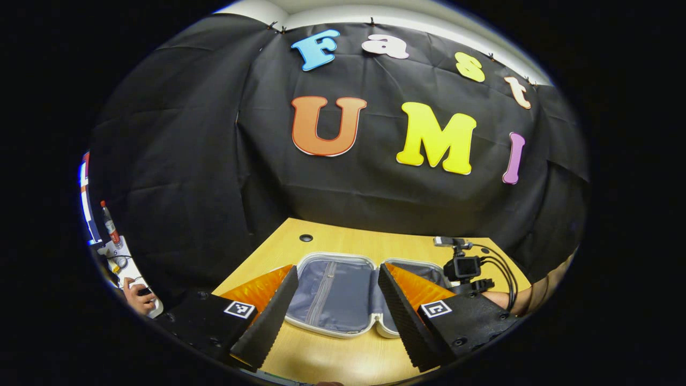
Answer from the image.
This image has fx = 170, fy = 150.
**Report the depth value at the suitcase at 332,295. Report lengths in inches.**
about 12.3in

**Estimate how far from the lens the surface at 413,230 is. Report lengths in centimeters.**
about 70.2cm

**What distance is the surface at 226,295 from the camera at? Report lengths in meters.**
about 0.072m

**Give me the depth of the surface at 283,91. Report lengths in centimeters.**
about 57.2cm

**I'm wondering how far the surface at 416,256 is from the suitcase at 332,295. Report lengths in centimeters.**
about 38.1cm

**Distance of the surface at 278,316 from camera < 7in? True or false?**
true

